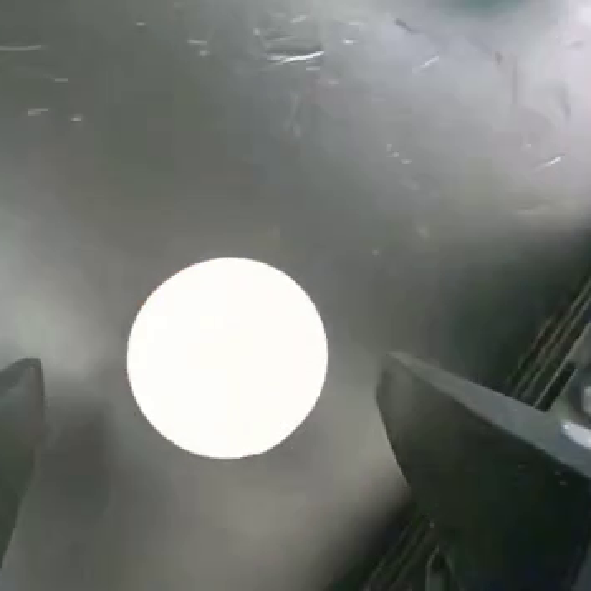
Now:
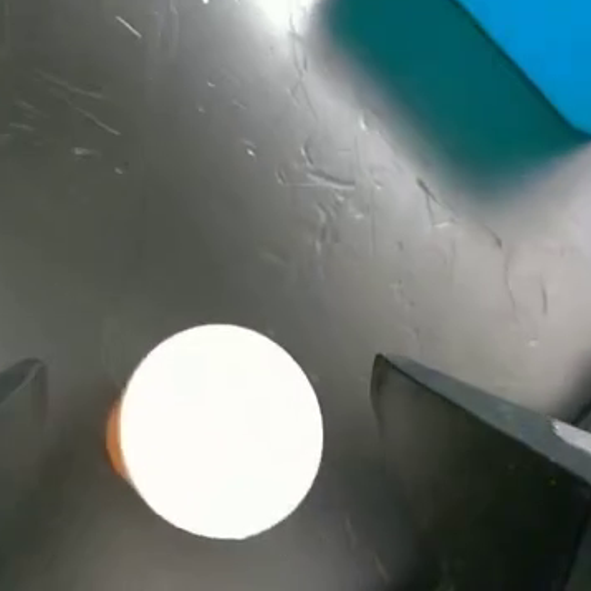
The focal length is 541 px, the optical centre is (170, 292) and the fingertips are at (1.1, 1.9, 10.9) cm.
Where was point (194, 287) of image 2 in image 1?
[180, 215]
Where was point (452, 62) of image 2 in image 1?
out of view
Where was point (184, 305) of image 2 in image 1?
[173, 243]
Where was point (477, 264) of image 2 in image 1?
[477, 90]
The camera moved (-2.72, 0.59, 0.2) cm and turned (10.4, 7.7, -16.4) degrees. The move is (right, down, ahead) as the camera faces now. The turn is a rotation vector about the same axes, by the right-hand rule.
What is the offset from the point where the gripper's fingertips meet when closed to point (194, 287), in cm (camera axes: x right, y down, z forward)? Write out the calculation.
Same point in image 1: (180, 215)
Lens distortion: small
Corrected for the turn = (180, 215) rotated by (-10.4, -7.7, 16.4) degrees = (115, 308)
Parallax in x = 115 - 194 = -79 px
Pixels from centre = 115 - 170 = -55 px
Depth = (focal length * move right - pixels from centre * move ahead) / parallax = (541 * (-2.72) - (-55) * 0.2) / (-79) = (-1471.52 - (-11)) / (-79) = -1460.52 / (-79) = 18.5 cm
Right of the camera = (x - centre x) * depth / focal length = (194 - 170) * 18.5 / 541 = 0.8 cm
Down from the camera = (y - centre y) * depth / focal length = (287 - 292) * 18.5 / 541 = -0.2 cm
From the fingertips = (right, down, depth) - fingertips = (0.8, -0.2, 18.5) - (1.1, 1.9, 10.9) = (-0.3, -2.1, 7.6) cm
Between the fingers? no
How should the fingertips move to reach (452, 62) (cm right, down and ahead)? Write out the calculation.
Same point in image 1: out of view, so can't triangulate
Estimated depth: about 24.3 cm
Right of the camera: about 12.9 cm
Down from the camera: about -10.5 cm
From the fingertips = (right, down, depth) - fingertips = (12.9, -10.5, 24.3) - (1.1, 1.9, 10.9) = (11.8, -12.4, 13.4) cm
Between the fingers? no
